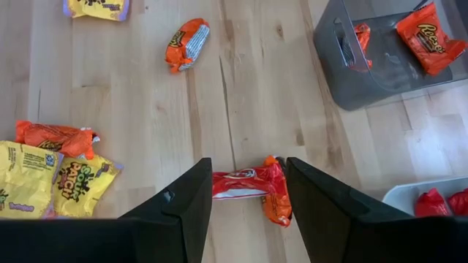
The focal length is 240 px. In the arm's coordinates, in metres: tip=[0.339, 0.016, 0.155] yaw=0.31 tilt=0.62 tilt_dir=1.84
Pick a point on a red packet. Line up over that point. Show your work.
Red packet: at (246, 183)
Where the gripper would land: (238, 182)
Offset right in the image ≈ 0.008 m
Offset up in the image ≈ -0.001 m
Image right, in the arm's axes = (cos(yaw), sin(yaw)) = (cos(0.31), sin(0.31)) = (0.952, 0.305)
Image up, in the arm's axes = (-sin(yaw), cos(yaw)) = (-0.305, 0.952)
Move = offset right · image right + offset up · image up = 0.008 · (0.952, 0.305) + (-0.001) · (-0.305, 0.952) = (0.008, 0.001) m
Target = tip + move = (0.339, 0.016) + (0.008, 0.001) = (0.347, 0.017) m
Length of the move = √(0.008² + 0.001²) = 0.008 m
Lined up before moving (within 0.02 m)? 0.008 < 0.02, so yes
